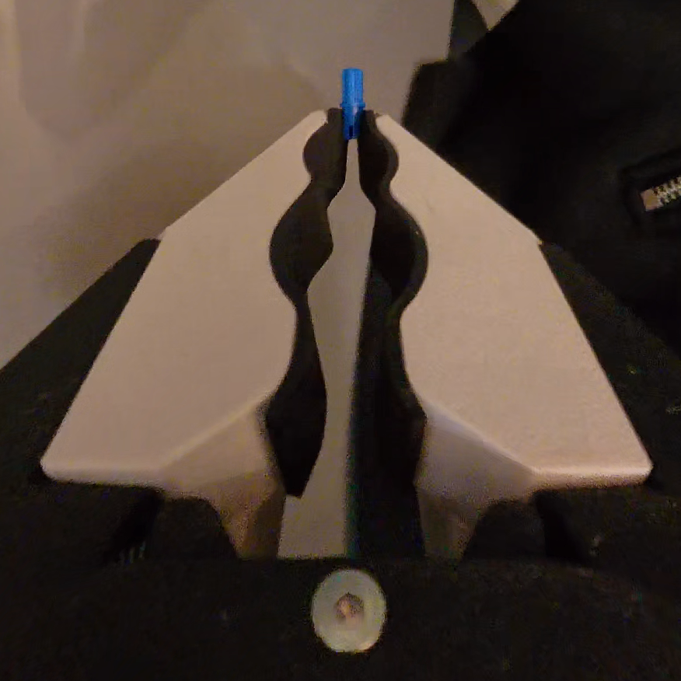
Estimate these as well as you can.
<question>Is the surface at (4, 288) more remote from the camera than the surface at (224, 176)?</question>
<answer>No.</answer>
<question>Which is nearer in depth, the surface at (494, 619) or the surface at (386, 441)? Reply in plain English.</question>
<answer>The surface at (494, 619) is in front.</answer>
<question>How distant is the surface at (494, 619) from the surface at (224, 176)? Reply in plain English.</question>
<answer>Close to 18.1 cm.</answer>
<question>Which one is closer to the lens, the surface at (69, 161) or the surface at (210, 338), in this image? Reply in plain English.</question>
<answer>The nearer one is the surface at (210, 338).</answer>
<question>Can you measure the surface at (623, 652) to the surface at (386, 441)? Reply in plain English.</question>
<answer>That's roughly 17.9 cm.</answer>
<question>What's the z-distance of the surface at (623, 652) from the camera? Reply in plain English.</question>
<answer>Roughly 5.5 cm from the viewpoint.</answer>
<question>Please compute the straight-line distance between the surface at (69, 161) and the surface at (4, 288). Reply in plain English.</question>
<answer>It's about 3.9 cm.</answer>
